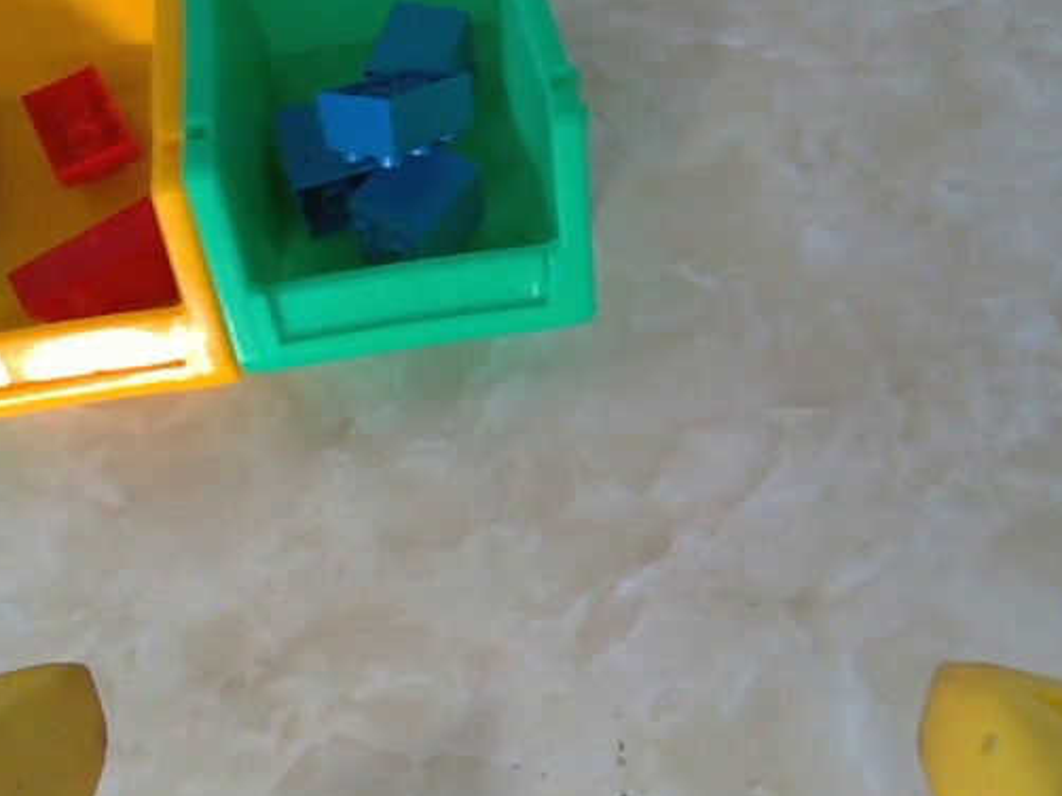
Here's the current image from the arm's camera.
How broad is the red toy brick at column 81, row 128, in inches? 1.2 in
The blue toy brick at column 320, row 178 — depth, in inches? 11.7 in
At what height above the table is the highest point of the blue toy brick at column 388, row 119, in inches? 2.8 in
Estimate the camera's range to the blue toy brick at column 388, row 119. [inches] 10.6 in
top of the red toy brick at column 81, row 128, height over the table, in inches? 1.1 in
